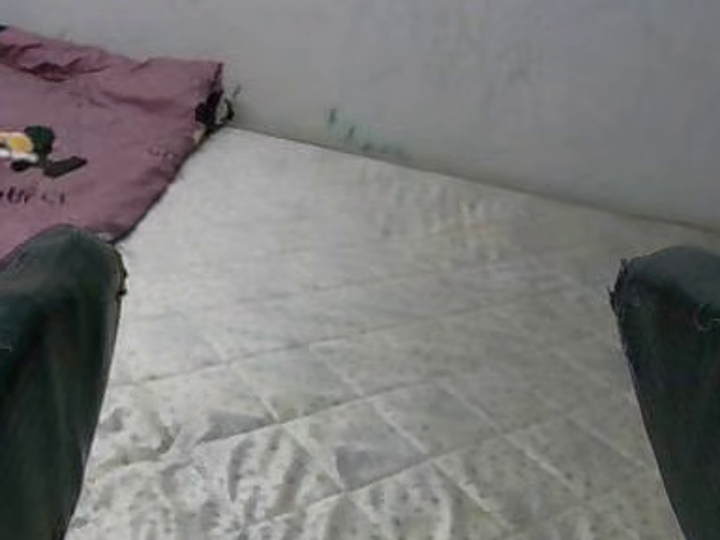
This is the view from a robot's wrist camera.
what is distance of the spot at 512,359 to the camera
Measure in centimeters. 87
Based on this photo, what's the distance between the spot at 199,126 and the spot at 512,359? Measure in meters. 0.67
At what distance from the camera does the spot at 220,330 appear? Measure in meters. 0.80
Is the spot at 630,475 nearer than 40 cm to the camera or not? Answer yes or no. no
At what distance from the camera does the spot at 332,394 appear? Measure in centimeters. 74
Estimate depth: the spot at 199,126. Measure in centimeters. 126
